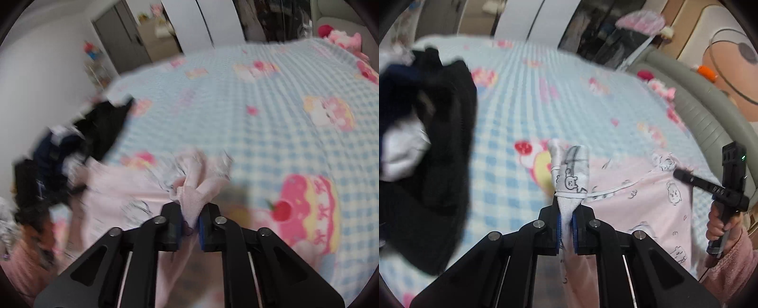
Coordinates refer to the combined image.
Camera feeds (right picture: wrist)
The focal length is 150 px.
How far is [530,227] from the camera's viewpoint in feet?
0.248

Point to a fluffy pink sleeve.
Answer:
[734,268]

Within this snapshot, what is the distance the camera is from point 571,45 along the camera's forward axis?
1.415m

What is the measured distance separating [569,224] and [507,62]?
0.420 m

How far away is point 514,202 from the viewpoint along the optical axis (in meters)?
0.132

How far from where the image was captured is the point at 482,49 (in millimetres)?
331

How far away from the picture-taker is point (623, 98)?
0.448 metres

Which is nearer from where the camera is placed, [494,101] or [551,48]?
[494,101]

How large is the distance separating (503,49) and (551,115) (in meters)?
0.392

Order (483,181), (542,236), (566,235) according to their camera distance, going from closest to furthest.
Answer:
(542,236), (566,235), (483,181)

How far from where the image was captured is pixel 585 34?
1306mm

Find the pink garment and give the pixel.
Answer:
(640, 204)

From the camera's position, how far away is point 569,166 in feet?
0.405

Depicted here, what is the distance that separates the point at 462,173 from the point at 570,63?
0.537 m

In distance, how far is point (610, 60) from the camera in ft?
5.327

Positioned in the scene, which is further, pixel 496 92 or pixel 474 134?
pixel 496 92

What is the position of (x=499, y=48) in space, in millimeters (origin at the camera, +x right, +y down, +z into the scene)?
(-236, -395, 380)

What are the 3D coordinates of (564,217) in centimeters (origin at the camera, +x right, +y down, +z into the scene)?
(-0.1, 4.3, 9.9)

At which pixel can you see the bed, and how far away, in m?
(526,99), 0.246 m

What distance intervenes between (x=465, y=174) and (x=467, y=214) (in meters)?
0.040
